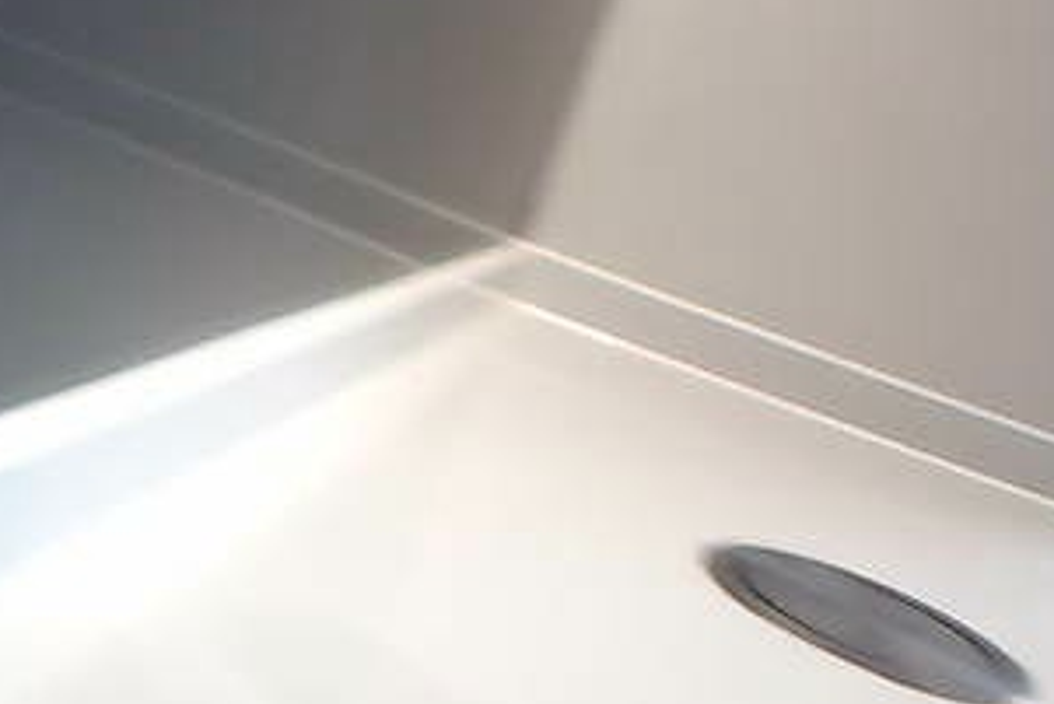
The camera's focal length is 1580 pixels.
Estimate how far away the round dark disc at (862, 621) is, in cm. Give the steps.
True size ≈ 15.8 cm
Edge pixels: (713, 547), (1017, 699)
Size in pixels = √((1017 − 713)² + (699 − 547)²) = 340 px
Distance = focal length × true size ÷ size in pixels = 1580 × 15.8 ÷ 340 = 73.4 cm
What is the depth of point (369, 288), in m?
0.867
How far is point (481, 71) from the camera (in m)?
0.922
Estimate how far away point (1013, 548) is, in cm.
103.8
